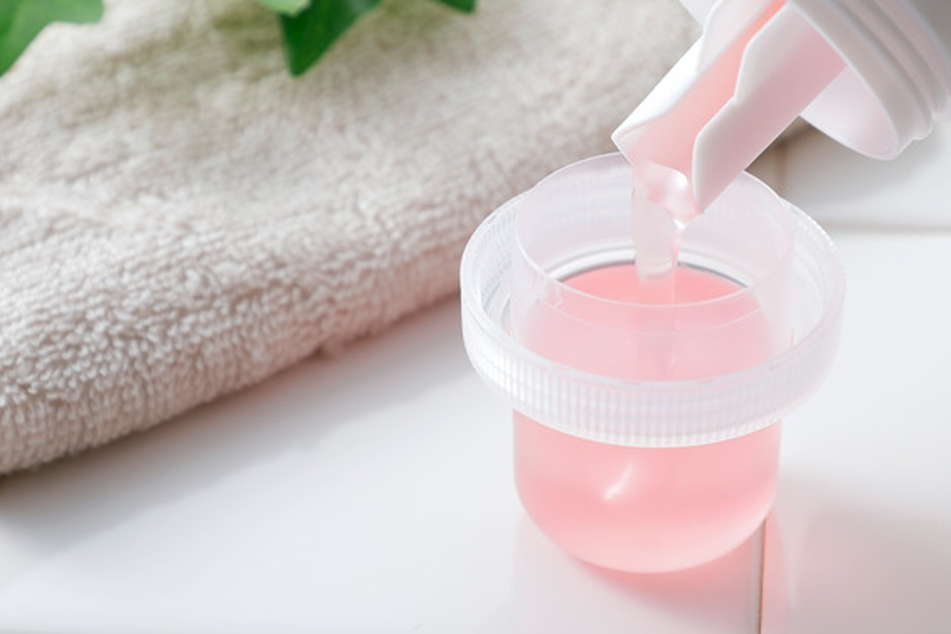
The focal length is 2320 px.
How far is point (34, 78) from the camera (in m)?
0.438
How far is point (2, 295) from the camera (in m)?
0.389
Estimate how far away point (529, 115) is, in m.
0.427
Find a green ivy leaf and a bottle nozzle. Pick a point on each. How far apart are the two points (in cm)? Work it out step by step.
Green ivy leaf: at (22, 4), depth: about 43.2 cm
Bottle nozzle: at (726, 98), depth: about 33.0 cm
Difference in the image plane: about 12.4 cm
Depth difference = 43.2 - 33.0 = 10.2 cm
Distance = sqrt(difference in the image plane^2 + depth difference^2) = sqrt(12.4^2 + 10.2^2) = 16.1 cm
